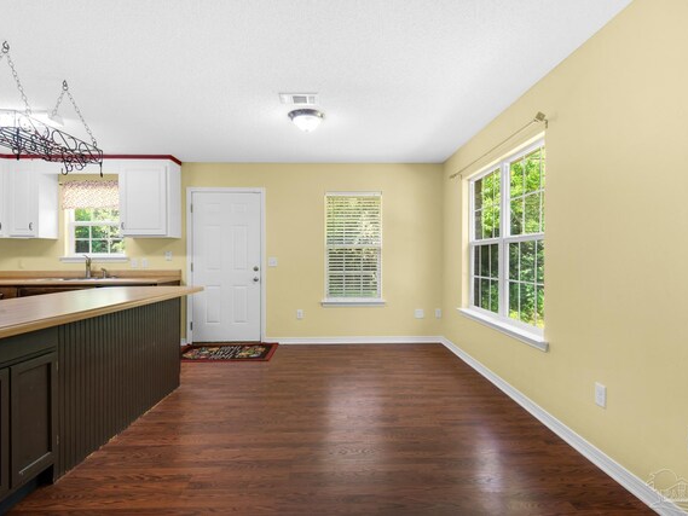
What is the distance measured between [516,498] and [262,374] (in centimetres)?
236

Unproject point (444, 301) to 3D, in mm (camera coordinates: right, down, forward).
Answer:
(1323, 577, 4549)

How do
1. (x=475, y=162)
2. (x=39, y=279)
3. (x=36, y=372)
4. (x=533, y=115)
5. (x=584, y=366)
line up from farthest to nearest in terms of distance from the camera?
(x=39, y=279) > (x=475, y=162) > (x=533, y=115) > (x=584, y=366) > (x=36, y=372)

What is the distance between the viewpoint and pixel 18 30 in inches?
73.9

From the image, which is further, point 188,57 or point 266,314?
point 266,314

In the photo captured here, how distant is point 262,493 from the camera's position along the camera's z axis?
5.46 ft

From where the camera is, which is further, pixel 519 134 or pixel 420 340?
pixel 420 340

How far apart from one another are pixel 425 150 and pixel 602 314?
8.91 ft

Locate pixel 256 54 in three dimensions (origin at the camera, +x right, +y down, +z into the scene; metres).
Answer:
(-0.55, -1.28, 2.13)

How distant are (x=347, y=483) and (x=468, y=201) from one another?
10.5 feet

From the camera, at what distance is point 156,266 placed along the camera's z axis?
442 centimetres

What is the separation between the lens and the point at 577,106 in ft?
6.91

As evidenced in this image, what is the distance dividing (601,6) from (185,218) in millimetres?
4398

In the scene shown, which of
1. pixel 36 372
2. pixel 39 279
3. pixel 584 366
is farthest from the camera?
pixel 39 279

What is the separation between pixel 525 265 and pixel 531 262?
9 cm

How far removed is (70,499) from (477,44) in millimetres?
3229

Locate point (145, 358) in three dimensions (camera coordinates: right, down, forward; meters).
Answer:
(-1.45, 0.74, 2.46)

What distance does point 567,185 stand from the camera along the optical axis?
2.20 m

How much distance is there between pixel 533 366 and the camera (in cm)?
256

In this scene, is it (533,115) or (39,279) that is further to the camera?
(39,279)

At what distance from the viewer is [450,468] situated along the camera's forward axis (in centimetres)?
187

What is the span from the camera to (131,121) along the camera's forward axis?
3.15m

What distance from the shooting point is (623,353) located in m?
1.79
